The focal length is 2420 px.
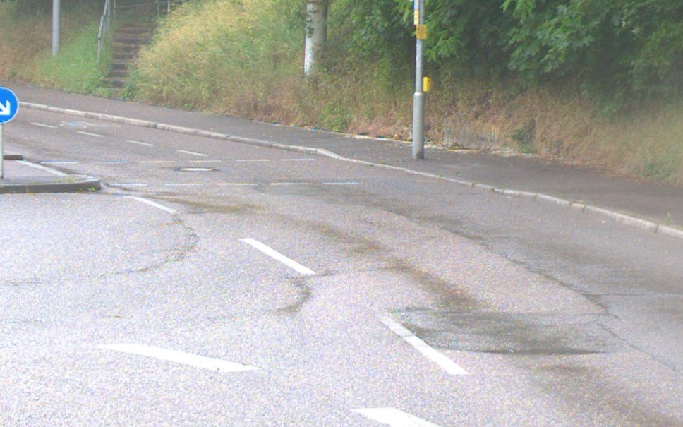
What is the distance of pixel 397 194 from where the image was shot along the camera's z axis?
28.6 m

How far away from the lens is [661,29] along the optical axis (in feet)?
104

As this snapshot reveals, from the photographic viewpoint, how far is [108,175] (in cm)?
2895

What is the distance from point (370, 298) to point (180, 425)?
568 cm

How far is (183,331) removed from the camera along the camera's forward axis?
15.0 metres

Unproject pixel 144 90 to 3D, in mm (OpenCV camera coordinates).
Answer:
(-3855, -2380, 47253)

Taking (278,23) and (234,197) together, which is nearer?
(234,197)

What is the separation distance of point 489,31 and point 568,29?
126 inches

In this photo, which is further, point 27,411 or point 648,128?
point 648,128

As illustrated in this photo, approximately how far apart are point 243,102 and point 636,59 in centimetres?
1276

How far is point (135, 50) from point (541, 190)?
2354 centimetres

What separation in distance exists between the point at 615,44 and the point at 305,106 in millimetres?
9947

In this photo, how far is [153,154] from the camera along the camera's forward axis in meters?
34.9

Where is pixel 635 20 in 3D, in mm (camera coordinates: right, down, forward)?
(3902, -2539, 32014)

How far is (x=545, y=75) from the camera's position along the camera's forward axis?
35.8 m

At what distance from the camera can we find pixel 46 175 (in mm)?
28604

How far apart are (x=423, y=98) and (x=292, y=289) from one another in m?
20.9

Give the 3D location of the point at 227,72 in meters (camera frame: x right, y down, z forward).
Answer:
(-2.08, -2.57, 44.27)

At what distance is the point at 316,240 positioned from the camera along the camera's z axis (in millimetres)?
21598

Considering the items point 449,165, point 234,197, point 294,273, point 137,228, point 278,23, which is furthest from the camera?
point 278,23

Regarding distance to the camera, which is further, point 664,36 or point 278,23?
point 278,23

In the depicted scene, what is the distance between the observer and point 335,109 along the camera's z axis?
40.9 m

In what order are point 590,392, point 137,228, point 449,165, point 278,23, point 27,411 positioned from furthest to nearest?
1. point 278,23
2. point 449,165
3. point 137,228
4. point 590,392
5. point 27,411
